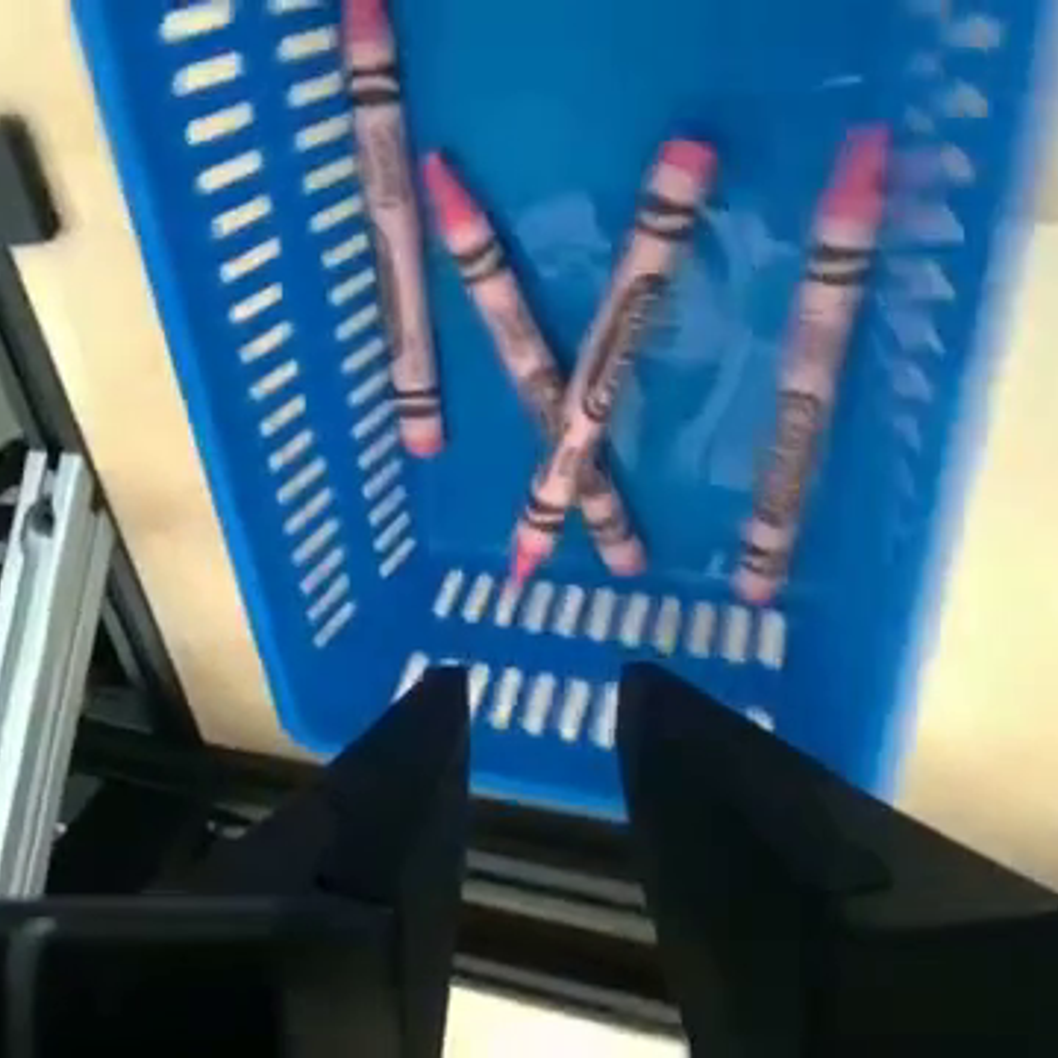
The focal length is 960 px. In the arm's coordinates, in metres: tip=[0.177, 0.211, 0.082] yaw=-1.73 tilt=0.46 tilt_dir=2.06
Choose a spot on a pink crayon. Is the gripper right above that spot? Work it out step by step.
Pink crayon: at (853, 201)
Going straight down, the gripper lands at: (706, 364)
Error right in the image ≈ 0.019 m
Error up in the image ≈ 0.034 m
Image right, in the arm's axes = (cos(yaw), sin(yaw)) = (cos(-1.73), sin(-1.73)) = (-0.159, -0.987)
Image up, in the arm's axes = (-sin(yaw), cos(yaw)) = (0.987, -0.159)
Move = error right × image right + error up × image up = 0.019 × (-0.159, -0.987) + 0.034 × (0.987, -0.159) = (0.031, -0.024) m
New position = tip + move = (0.177, 0.211) + (0.031, -0.024) = (0.208, 0.187) m
Distance to move = √(0.031² + (-0.024)²) = 0.039 m
Lined up (within 0.02 m)? 0.039 ≥ 0.02, so no
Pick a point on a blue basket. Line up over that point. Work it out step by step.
Blue basket: at (551, 83)
Going straight down, the gripper lands at: (706, 364)
Error right in the image ≈ -0.033 m
Error up in the image ≈ 0.046 m
Image right, in the arm's axes = (cos(yaw), sin(yaw)) = (cos(-1.73), sin(-1.73)) = (-0.159, -0.987)
Image up, in the arm's axes = (-sin(yaw), cos(yaw)) = (0.987, -0.159)
Move = error right × image right + error up × image up = -0.033 × (-0.159, -0.987) + 0.046 × (0.987, -0.159) = (0.051, 0.025) m
New position = tip + move = (0.177, 0.211) + (0.051, 0.025) = (0.228, 0.236) m
Distance to move = √(0.051² + 0.025²) = 0.057 m
Lined up already (within 0.02 m)? 0.057 ≥ 0.02, so no
